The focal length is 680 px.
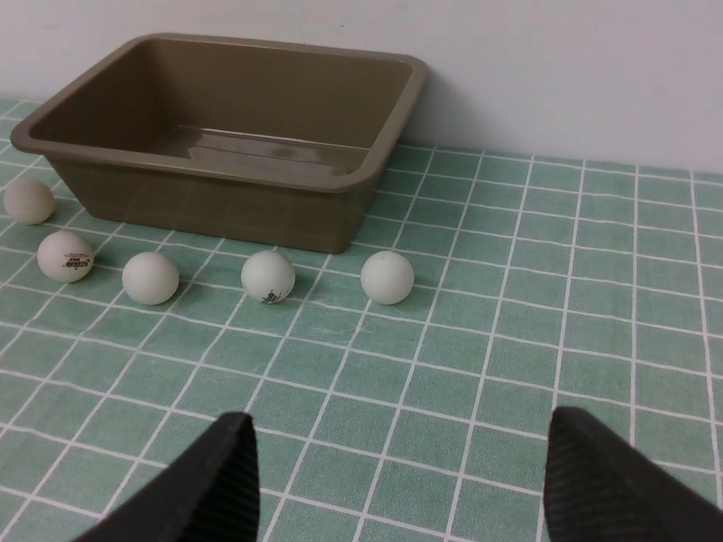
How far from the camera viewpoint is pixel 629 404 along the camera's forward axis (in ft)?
1.431

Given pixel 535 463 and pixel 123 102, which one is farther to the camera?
pixel 123 102

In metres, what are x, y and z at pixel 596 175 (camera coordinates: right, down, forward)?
(0.221, -0.091, 0.642)

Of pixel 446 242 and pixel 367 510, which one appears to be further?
pixel 446 242

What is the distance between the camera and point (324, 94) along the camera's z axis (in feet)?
2.197

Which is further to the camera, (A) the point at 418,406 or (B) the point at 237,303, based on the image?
(B) the point at 237,303

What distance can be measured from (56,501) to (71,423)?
0.188 feet

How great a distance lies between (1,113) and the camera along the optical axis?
2.614 feet

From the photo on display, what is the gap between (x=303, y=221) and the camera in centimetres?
54.1

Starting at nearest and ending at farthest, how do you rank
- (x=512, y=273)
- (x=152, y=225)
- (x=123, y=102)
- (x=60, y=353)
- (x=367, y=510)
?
(x=367, y=510), (x=60, y=353), (x=512, y=273), (x=152, y=225), (x=123, y=102)

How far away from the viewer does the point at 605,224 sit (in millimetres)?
583

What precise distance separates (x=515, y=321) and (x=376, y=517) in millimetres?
186

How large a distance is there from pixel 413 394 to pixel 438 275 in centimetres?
12.4

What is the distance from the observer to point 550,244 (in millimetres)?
567

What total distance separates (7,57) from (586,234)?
2.148 ft

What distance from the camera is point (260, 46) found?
661 millimetres

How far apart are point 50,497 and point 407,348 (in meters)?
0.242

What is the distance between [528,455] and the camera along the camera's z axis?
411mm

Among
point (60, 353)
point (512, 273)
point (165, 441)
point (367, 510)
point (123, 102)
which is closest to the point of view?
point (367, 510)

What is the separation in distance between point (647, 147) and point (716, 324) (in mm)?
215

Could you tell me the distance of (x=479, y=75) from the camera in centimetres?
63.5

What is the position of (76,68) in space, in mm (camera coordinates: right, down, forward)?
(-313, -222, 766)

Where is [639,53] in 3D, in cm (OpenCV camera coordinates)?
(23.5, -18.4, 58.0)
